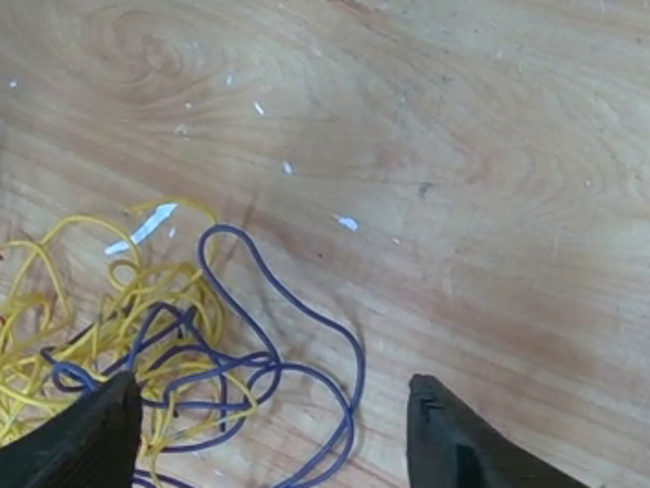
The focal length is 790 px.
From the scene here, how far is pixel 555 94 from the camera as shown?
0.226m

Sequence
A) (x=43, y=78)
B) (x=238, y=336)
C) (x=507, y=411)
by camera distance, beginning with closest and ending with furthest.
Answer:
(x=507, y=411) < (x=238, y=336) < (x=43, y=78)

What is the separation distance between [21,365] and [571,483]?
0.771 ft

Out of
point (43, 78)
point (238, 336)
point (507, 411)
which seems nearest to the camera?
point (507, 411)

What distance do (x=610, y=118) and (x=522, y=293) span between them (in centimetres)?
5.4

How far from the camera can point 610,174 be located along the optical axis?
0.727 feet

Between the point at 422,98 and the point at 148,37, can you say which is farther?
the point at 148,37

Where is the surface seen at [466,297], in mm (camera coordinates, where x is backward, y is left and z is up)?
(-234, -42, -16)

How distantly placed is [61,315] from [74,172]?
5.1 cm

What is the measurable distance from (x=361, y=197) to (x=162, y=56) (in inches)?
3.27

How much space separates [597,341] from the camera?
8.77 inches

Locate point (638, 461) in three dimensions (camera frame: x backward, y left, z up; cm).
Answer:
(-22.0, -8.8, -6.1)

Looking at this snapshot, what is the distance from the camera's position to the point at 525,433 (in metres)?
0.229

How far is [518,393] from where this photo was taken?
229mm

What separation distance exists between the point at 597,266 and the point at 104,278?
0.526 feet

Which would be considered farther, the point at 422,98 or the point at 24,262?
the point at 24,262

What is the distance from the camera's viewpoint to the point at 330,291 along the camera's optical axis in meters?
0.247

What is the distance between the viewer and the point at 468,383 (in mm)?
234

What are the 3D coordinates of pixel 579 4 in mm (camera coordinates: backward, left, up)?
(-224, -70, 66)

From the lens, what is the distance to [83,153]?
0.274 m

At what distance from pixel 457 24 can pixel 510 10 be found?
15 millimetres

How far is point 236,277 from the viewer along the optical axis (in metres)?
0.256

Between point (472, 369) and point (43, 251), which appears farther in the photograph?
point (43, 251)
